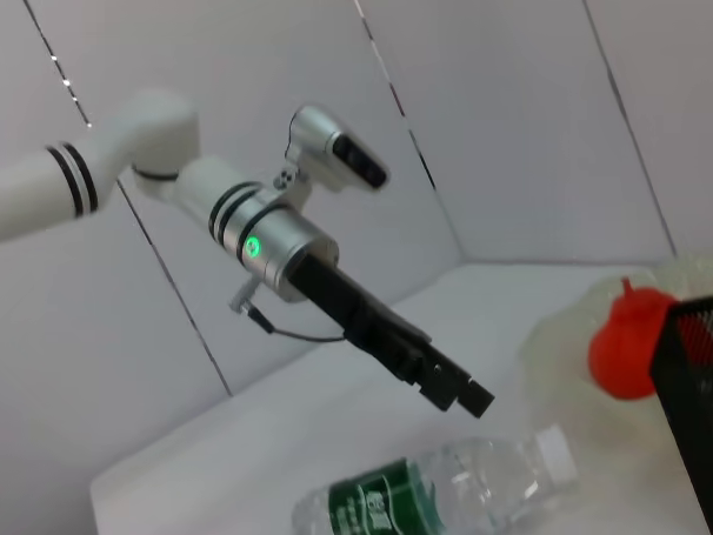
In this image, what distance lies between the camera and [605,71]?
0.69m

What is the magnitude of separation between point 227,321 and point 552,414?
52.5 cm

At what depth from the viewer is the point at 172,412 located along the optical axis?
934 millimetres

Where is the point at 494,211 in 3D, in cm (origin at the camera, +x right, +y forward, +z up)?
(18.7, 96.0, 7.6)

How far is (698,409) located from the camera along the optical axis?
0.32 meters

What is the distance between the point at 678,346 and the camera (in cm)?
36.4

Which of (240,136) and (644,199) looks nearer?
(644,199)

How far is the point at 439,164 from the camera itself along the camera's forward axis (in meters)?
1.02

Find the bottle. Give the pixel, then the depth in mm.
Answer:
[433, 499], 427 mm

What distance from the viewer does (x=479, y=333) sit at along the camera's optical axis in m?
0.78

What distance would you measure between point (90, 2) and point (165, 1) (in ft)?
0.29

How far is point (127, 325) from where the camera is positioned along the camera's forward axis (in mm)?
911

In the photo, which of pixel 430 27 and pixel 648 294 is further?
pixel 430 27

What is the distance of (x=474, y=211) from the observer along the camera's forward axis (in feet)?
3.29

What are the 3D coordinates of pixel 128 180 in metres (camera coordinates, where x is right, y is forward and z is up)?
(-0.285, 0.904, 0.109)

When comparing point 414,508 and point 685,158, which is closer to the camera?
point 414,508

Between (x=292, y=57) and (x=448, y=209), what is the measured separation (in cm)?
31.4

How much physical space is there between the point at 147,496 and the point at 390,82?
0.64 m
